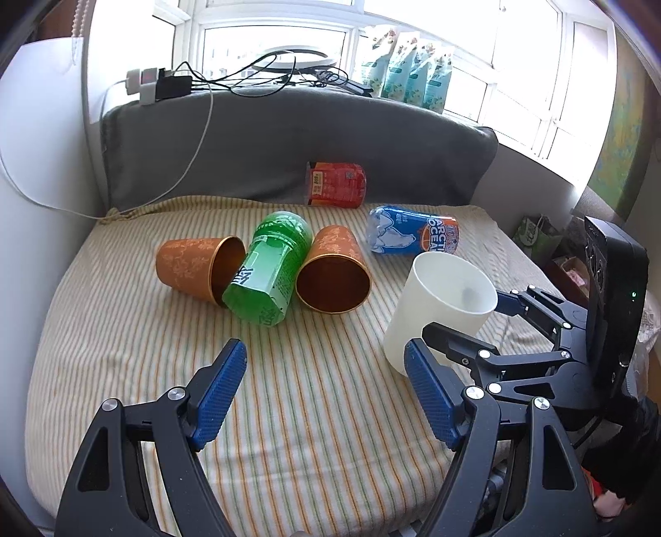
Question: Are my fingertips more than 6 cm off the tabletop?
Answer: Yes.

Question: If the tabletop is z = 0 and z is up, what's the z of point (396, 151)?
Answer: It's 9.8 cm up.

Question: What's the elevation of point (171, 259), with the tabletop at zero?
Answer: Its height is 4.7 cm.

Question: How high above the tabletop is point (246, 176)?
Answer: Its height is 3.6 cm.

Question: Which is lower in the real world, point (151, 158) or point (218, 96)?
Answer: It's point (151, 158).

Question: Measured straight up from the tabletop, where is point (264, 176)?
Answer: Its height is 3.5 cm.

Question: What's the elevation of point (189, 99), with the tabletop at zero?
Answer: Its height is 18.3 cm.

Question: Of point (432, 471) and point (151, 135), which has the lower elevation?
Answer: Point (432, 471) is lower.

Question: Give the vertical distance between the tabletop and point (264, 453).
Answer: Its height is 0.0 cm.

